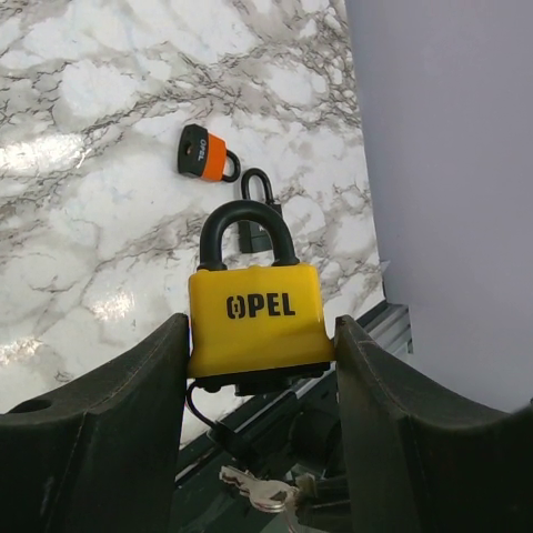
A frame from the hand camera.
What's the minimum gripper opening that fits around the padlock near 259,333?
That'd be about 4.2cm.
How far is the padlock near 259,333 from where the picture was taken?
13.5cm or so.
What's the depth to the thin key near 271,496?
17.2cm or so.
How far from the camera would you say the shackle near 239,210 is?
Estimated at 15.5cm.
